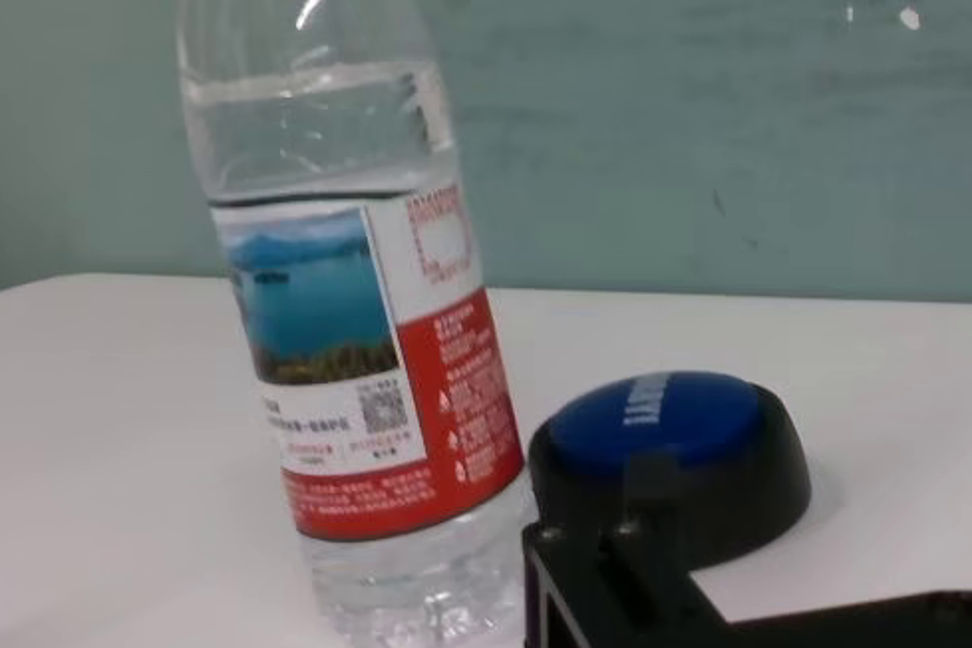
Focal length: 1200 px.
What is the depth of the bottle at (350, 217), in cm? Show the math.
Actual span ≈ 5.9 cm
Edge pixels: (222, 246), (461, 193)
Span in pixels = √((461 − 222)² + (246 − 193)²) = 245 px
Distance from the camera = focal length × actual span / span in pixels = 1200 × 5.9 / 245 = 28.9 cm
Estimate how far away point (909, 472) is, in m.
0.38
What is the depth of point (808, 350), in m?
0.50
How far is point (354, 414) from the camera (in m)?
0.29
